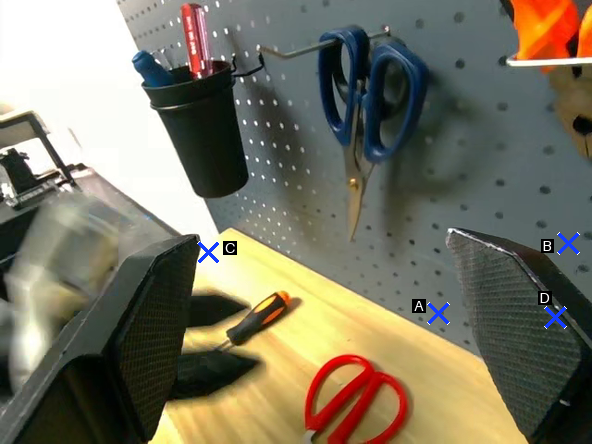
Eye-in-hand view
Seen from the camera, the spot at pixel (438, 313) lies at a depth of 34 cm.
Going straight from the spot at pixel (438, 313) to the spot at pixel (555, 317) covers 30 cm.
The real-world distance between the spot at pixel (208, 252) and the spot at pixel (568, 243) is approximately 50 cm.
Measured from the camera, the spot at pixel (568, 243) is 22 cm away.
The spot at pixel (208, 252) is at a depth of 62 cm.
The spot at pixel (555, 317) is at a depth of 6 cm.
